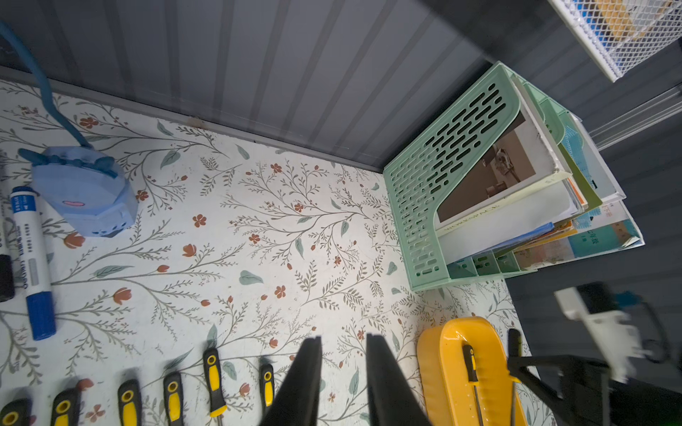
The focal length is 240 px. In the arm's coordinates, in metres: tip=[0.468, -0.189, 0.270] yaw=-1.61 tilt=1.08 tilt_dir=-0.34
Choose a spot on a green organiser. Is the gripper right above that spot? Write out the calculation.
Green organiser: at (422, 175)
Where the gripper would land: (238, 359)
Offset right in the image ≈ 0.252 m
Offset up in the image ≈ 0.277 m
Image right, in the arm's axes = (cos(yaw), sin(yaw)) = (cos(-1.61), sin(-1.61)) = (-0.039, -0.999)
Image up, in the arm's axes = (-sin(yaw), cos(yaw)) = (0.999, -0.039)
Move = offset right · image right + offset up · image up = 0.252 · (-0.039, -0.999) + 0.277 · (0.999, -0.039) = (0.267, -0.263) m
Goal = tip + move = (0.468, -0.189) + (0.267, -0.263) = (0.735, -0.452) m
Distance to move = √(0.267² + (-0.263)²) = 0.375 m
Lined up (within 0.02 m)? 0.375 ≥ 0.02, so no
